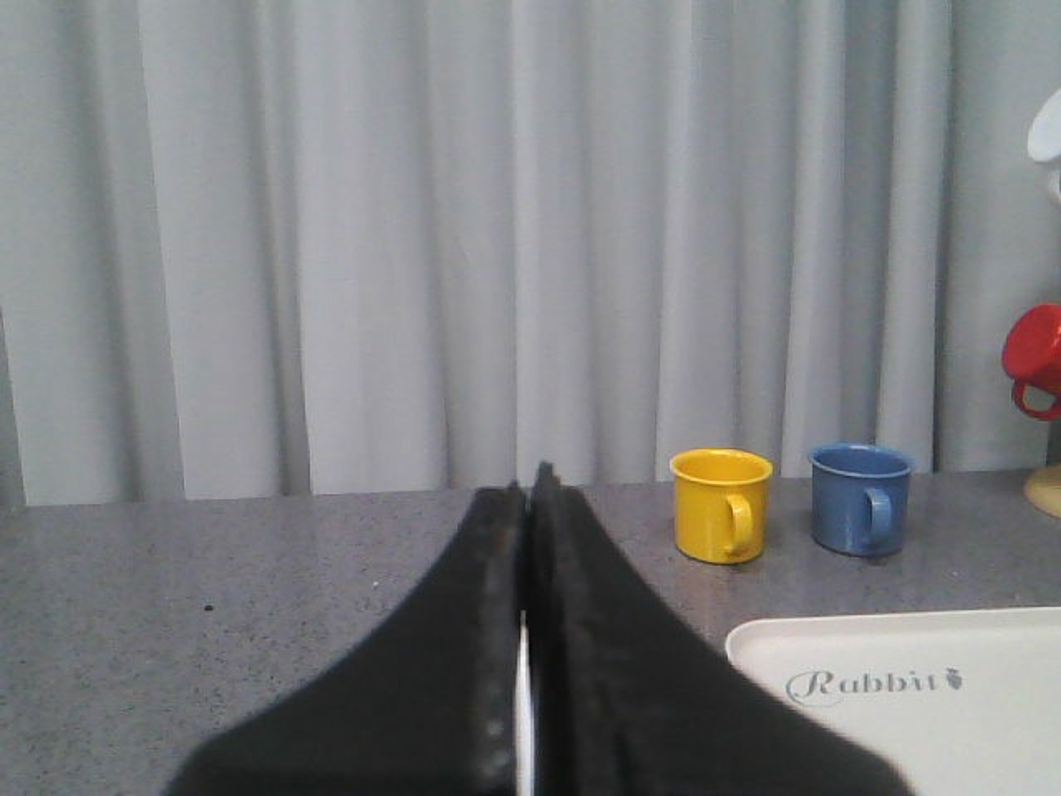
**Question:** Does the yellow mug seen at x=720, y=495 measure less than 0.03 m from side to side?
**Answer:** no

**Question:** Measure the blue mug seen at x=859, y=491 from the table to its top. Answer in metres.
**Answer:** ~0.067 m

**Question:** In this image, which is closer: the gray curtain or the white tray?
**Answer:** the white tray

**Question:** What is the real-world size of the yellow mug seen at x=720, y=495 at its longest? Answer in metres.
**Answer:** ~0.095 m

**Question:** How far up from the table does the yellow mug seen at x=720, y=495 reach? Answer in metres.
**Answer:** ~0.069 m

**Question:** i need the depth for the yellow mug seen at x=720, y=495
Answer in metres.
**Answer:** ~0.596 m

